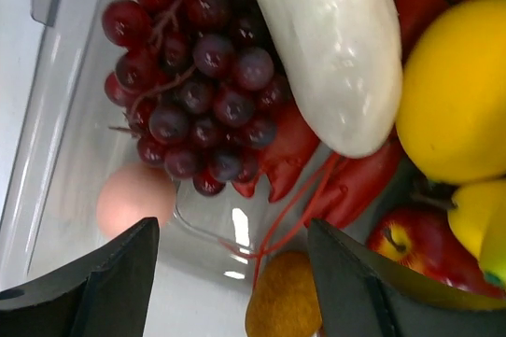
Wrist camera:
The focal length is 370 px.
Q: how far are the fingertips from the food at [283, 317]?
A. 0.398 m B. 0.096 m C. 0.195 m
B

